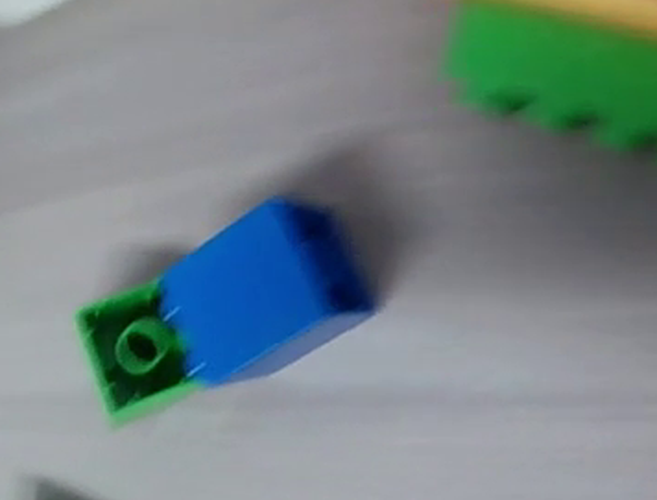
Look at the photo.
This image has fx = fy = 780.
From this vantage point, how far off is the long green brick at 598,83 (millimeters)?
About 150 mm.
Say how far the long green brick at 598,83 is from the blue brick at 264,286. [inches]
About 3.4 in.
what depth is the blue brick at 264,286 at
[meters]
About 0.179 m.
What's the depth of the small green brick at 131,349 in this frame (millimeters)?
About 212 mm.
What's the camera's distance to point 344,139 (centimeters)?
About 20.7 cm.
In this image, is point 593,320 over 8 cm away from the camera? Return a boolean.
True
